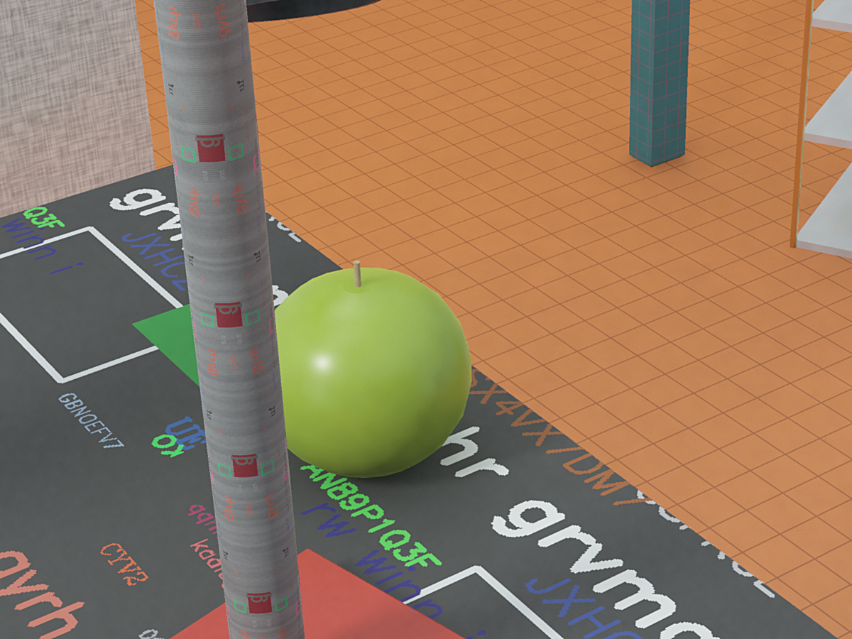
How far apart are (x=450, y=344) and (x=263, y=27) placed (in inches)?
91.43

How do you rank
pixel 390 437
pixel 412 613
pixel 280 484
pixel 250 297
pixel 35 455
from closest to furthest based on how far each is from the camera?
1. pixel 250 297
2. pixel 280 484
3. pixel 412 613
4. pixel 390 437
5. pixel 35 455

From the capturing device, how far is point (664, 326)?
216.4 cm

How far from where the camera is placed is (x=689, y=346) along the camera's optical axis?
2125mm

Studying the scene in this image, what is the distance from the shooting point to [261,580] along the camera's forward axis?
22.93 inches

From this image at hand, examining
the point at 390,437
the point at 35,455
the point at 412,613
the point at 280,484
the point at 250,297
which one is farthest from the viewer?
the point at 35,455

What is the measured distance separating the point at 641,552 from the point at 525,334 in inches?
57.58

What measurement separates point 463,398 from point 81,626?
0.546 ft

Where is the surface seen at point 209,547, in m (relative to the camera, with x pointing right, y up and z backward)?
(-0.081, -0.085, -0.712)

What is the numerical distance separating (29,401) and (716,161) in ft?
5.958

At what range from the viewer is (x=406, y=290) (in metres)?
0.722

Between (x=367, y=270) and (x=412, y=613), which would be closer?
(x=412, y=613)

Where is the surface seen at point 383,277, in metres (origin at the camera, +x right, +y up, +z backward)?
(-0.016, 0.016, -0.729)

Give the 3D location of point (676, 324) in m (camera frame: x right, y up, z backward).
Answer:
(0.285, -0.006, -2.166)

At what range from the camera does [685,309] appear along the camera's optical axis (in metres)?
2.194

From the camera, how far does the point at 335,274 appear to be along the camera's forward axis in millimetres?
733

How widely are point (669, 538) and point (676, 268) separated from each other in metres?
1.592

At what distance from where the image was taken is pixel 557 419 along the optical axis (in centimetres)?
201.0

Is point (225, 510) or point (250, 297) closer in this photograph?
point (250, 297)

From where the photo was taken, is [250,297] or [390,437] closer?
[250,297]

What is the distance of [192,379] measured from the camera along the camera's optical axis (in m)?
0.813

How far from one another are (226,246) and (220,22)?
2.55 inches

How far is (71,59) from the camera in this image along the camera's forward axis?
1.023 meters
